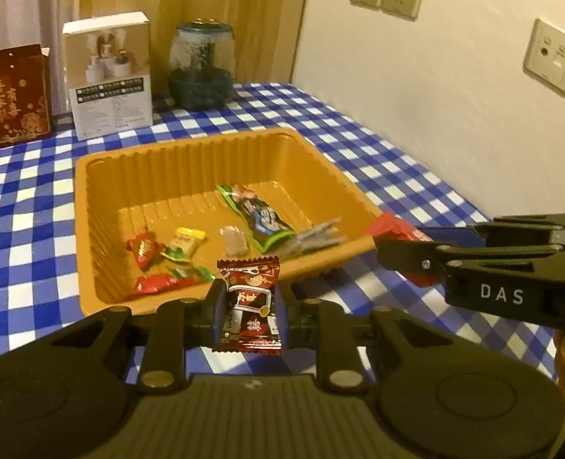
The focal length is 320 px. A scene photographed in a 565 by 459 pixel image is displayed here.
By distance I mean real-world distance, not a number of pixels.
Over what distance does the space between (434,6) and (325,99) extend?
346mm

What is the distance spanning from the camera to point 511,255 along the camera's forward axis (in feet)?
0.40

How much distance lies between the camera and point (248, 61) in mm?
662

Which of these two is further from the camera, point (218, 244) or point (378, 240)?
point (218, 244)

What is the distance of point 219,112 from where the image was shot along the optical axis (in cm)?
56.3

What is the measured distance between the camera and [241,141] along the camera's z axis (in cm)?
37.3

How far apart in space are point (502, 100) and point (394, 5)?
264mm

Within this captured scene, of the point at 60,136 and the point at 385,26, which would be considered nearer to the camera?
the point at 60,136

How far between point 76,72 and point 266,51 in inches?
17.86

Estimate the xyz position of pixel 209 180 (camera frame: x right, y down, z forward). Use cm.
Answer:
(-8.8, -5.9, 37.6)

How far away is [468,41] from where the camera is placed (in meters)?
0.39

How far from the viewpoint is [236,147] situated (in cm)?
37.5

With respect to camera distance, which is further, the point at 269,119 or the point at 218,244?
the point at 269,119

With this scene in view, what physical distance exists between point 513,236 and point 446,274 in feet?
0.27

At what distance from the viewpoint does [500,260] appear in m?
0.12

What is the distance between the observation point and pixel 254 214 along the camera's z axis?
339mm

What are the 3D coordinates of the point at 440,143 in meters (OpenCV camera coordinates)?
(0.282, -0.146, 0.505)
